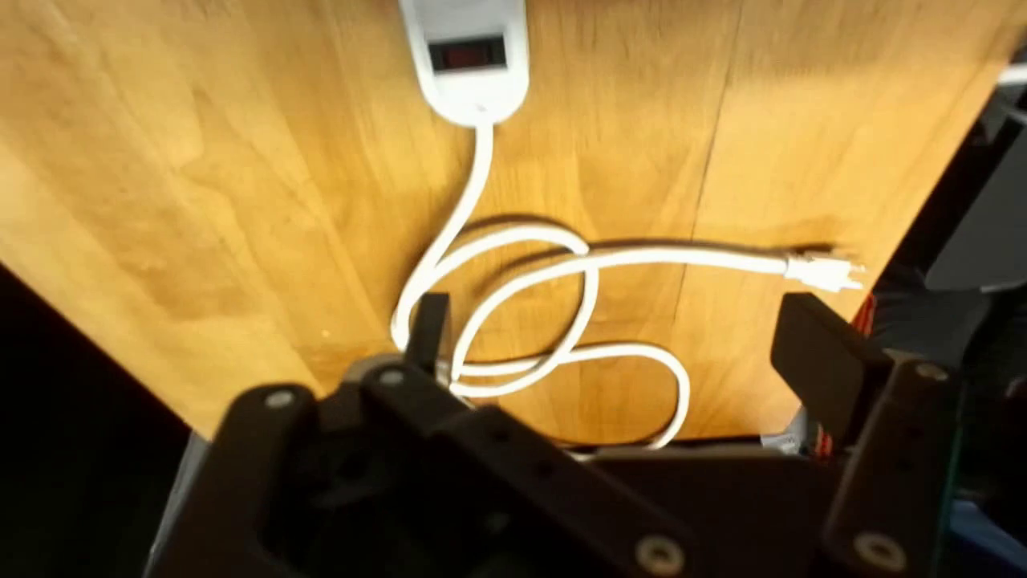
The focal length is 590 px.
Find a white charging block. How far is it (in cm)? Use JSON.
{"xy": [468, 33], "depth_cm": 24.7}
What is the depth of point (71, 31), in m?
0.270
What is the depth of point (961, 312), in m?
1.326
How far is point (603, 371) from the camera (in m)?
0.521
